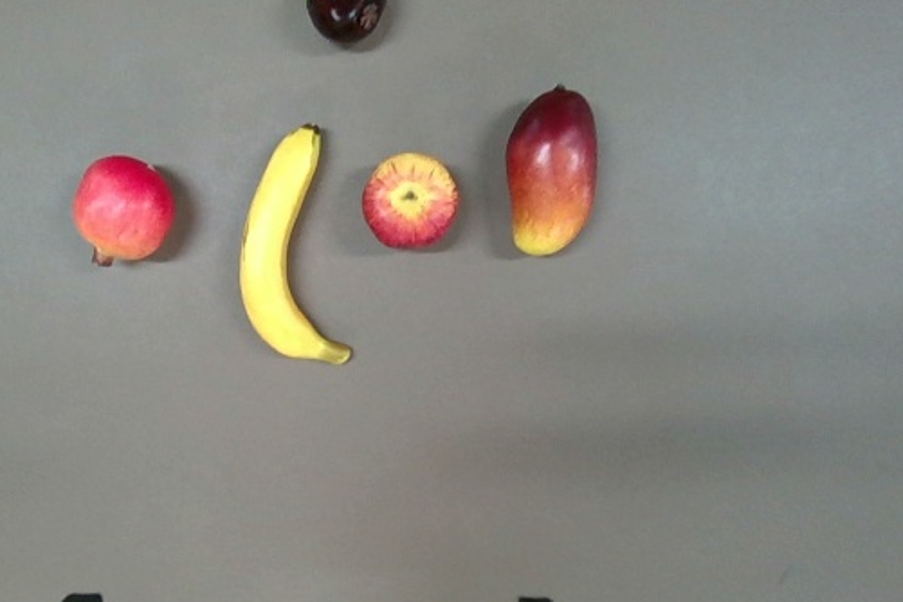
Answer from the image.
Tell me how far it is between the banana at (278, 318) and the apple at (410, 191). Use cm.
Straight line: 14.5 cm.
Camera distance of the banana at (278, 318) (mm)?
564 mm.
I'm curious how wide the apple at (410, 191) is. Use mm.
I'd put it at 70 mm.
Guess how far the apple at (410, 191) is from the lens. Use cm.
51.1 cm, roughly.
